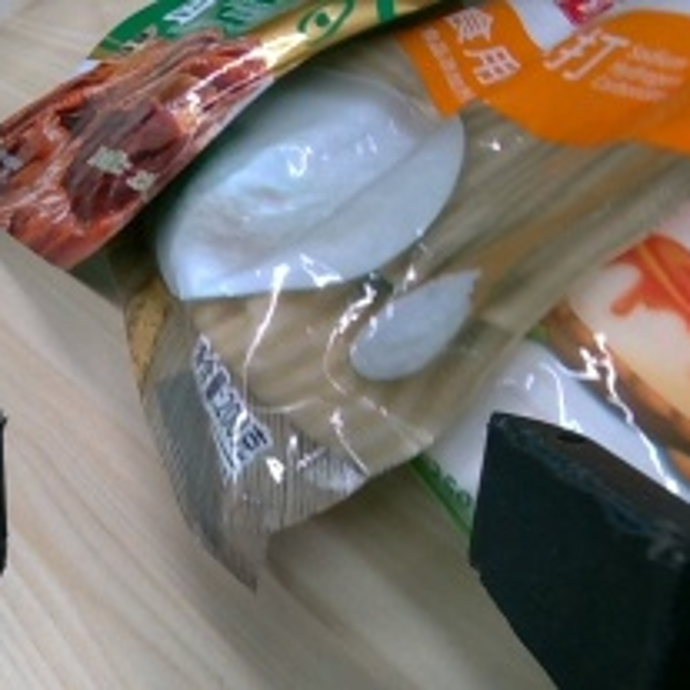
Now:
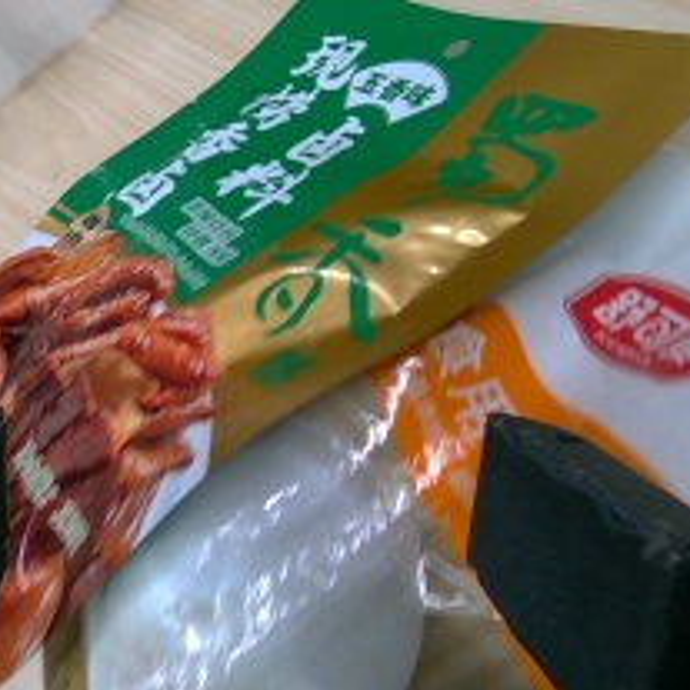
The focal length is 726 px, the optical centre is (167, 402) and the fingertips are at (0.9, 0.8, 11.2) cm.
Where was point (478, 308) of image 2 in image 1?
[484, 4]
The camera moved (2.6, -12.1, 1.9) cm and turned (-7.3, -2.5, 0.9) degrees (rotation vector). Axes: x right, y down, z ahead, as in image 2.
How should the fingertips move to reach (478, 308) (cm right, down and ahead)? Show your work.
Same point in image 1: (484, 4)
Lens distortion: small
With the camera's turn undone = (484, 4) rotated by (7.3, 2.5, -0.9) degrees = (544, -143)
Disparity in y = -143 - 308 = -451 px
Pixels from centre = -143 - 402 = -545 px
Depth = (focal length × move down - pixels from centre × move ahead) / disparity = (726 × (-12.1) - (-545) × 1.9) / (-451) = (-8784.6 - (-1035.5)) / (-451) = -7749.1 / (-451) = 17.2 cm
Right of the camera = (x - centre x) × depth / focal length = (478 - 167) × 17.2 / 726 = 7.4 cm
Down from the camera = (y - centre y) × depth / focal length = (308 - 402) × 17.2 / 726 = -2.2 cm
From the fingertips = (right, down, depth) - fingertips = (7.4, -2.2, 17.2) - (0.9, 0.8, 11.2) = (6.5, -3.0, 6.0) cm
Is that point where the fingertips would close? no
